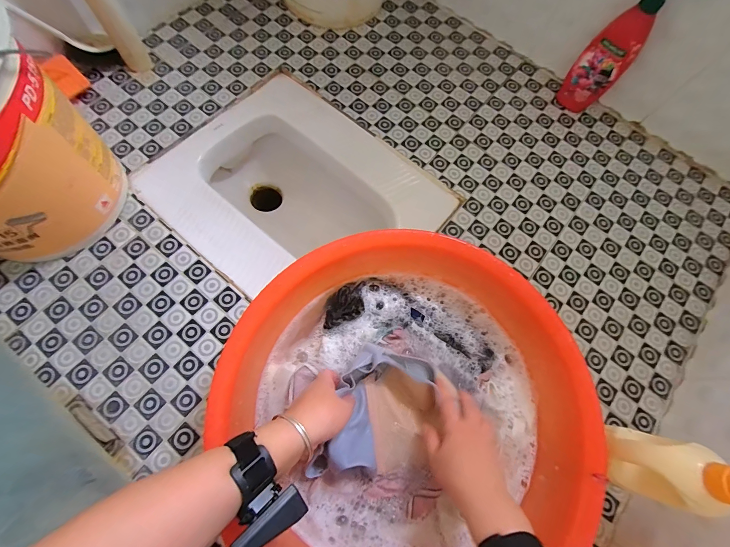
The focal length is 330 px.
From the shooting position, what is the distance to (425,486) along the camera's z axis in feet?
1.410

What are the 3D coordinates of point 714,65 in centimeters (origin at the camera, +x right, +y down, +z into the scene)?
(61.7, -36.7, 57.9)

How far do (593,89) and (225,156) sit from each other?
0.774m

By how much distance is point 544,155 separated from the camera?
0.691 meters

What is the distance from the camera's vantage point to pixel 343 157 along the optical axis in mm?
677

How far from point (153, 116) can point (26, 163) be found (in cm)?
32.9

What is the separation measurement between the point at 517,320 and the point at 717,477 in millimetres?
239

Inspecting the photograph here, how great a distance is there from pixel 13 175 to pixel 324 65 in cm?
59.3

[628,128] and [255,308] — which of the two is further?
[628,128]

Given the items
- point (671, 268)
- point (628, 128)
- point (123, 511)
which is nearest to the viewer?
point (123, 511)

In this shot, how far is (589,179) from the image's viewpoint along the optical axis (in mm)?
674

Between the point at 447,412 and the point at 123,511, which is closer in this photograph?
the point at 123,511

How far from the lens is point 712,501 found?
32.3 centimetres

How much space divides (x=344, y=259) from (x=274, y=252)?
185 mm

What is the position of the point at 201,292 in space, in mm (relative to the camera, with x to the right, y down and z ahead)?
(-267, 31, 534)

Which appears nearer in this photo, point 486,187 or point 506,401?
point 506,401

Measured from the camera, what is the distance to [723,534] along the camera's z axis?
1.201 feet

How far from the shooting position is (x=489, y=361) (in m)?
0.479

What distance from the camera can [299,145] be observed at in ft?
2.399

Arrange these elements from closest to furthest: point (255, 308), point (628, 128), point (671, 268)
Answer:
point (255, 308) < point (671, 268) < point (628, 128)

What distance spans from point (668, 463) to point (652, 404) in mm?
235

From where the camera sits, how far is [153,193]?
60.3 centimetres

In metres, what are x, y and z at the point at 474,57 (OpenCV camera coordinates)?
(0.258, -0.508, 0.769)
